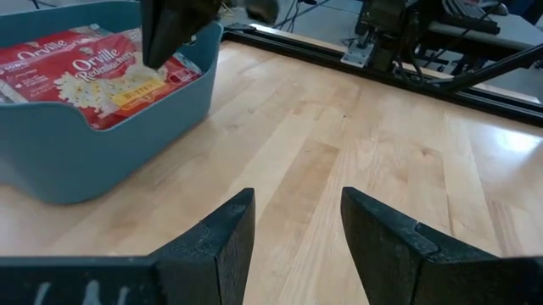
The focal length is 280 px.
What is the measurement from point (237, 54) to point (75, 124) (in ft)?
1.509

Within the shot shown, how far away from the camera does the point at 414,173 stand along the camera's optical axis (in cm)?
36.6

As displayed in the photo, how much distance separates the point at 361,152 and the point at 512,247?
7.59 inches

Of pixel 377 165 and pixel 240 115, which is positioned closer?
pixel 377 165

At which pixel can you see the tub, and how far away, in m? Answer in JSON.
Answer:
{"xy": [101, 135], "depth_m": 0.227}

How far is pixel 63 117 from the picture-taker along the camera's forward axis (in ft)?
0.636

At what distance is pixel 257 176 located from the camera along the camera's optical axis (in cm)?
32.5

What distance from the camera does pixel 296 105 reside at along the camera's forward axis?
1.532ft

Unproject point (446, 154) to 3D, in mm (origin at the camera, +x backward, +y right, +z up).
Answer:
(-410, 260, 1)

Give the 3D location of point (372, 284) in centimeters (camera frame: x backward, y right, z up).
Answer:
(-8.0, 2.9, -3.8)

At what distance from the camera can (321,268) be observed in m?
0.246

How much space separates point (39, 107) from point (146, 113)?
0.095 meters

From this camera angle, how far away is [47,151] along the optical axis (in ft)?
0.672

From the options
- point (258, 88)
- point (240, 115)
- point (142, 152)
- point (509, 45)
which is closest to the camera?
point (142, 152)

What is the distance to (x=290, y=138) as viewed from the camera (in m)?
0.391

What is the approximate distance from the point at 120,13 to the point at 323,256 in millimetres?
419

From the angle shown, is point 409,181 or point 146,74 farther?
point 409,181

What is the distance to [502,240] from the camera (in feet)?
0.970
